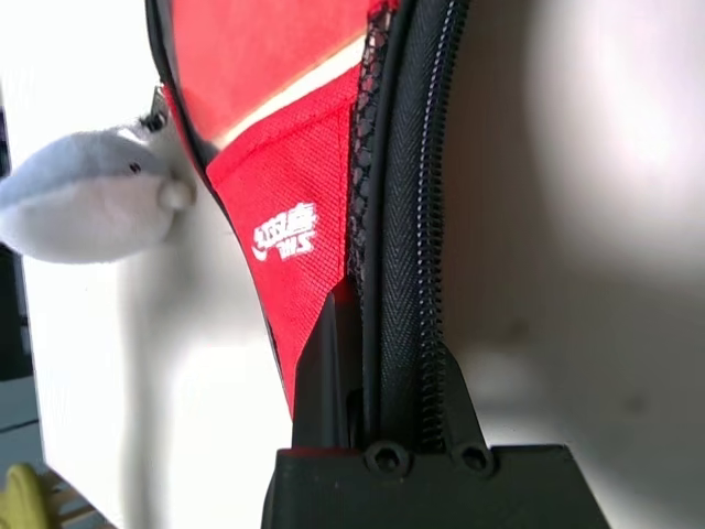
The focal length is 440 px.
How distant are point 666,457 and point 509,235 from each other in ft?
0.210

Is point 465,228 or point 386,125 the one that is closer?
point 386,125

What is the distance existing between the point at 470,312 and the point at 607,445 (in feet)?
0.157

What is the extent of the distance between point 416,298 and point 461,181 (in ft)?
0.177

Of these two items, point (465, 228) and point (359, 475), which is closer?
point (359, 475)

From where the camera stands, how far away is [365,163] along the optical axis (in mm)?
98

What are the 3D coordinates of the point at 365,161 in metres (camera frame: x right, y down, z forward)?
(0.004, -0.023, 0.098)

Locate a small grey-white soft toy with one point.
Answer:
[93, 203]

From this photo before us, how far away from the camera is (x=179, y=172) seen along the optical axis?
9.47 inches

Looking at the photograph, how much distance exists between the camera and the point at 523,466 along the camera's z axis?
0.064m

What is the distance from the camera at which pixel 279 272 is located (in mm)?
150

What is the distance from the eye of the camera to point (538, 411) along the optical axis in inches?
4.75

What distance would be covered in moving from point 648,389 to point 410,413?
0.062 metres

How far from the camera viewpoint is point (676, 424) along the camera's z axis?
98 millimetres

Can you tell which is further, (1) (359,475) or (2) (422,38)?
(2) (422,38)

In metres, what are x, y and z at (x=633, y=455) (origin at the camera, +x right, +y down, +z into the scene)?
(0.071, 0.047, 0.105)

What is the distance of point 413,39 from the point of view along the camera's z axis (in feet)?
0.299

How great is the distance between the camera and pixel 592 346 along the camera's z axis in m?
0.108

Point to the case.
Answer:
(291, 209)
